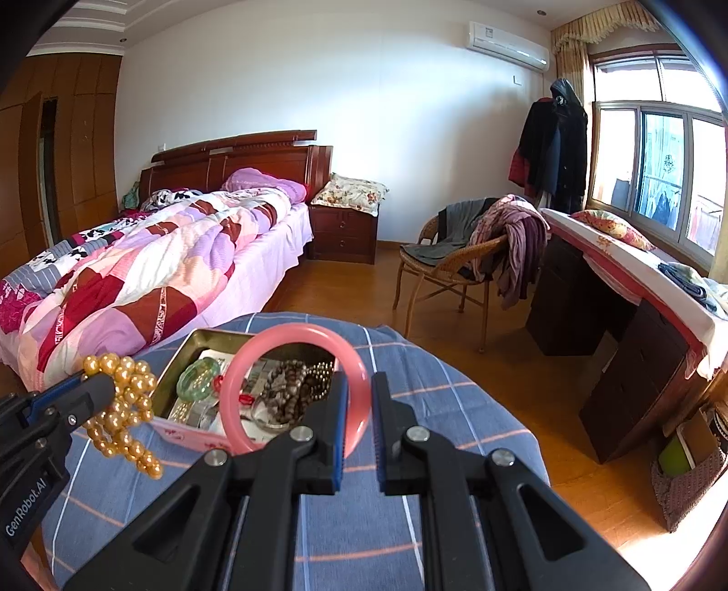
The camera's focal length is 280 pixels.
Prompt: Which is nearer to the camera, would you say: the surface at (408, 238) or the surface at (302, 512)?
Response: the surface at (302, 512)

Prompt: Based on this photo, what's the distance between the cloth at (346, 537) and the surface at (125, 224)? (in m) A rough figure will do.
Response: ~2.2 meters

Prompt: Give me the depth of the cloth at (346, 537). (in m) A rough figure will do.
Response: ~0.2 meters

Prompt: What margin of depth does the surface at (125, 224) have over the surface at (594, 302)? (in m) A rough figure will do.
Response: ~0.3 meters

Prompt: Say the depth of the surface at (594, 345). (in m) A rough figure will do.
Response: ~1.2 meters

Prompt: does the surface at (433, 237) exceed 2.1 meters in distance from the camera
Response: no

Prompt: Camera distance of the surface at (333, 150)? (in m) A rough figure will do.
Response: ~2.1 meters

